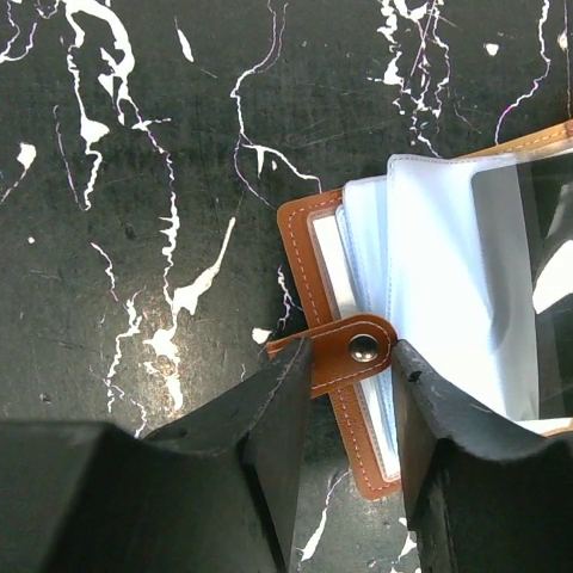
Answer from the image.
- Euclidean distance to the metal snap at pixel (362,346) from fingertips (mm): 6
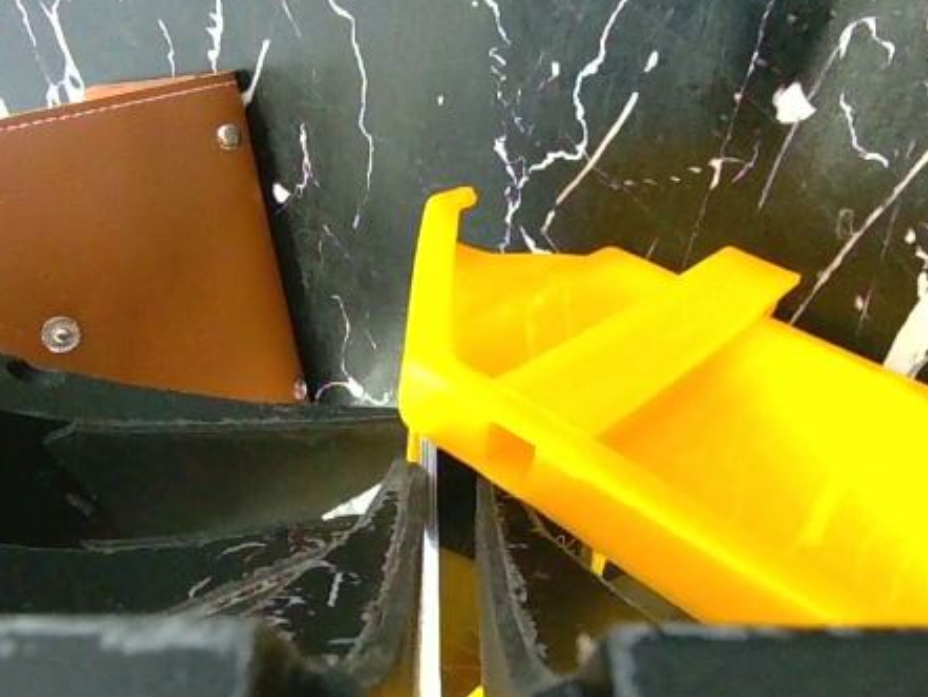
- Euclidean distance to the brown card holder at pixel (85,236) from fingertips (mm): 117
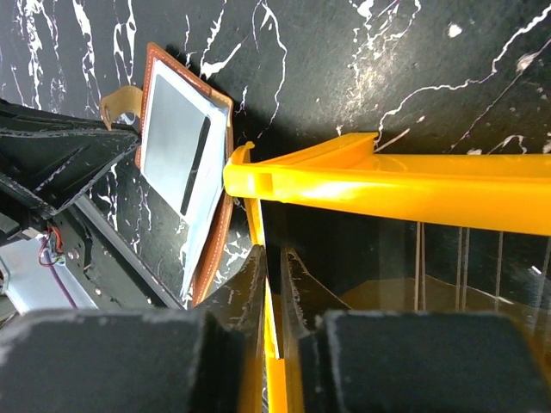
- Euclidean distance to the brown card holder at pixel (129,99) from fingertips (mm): 172
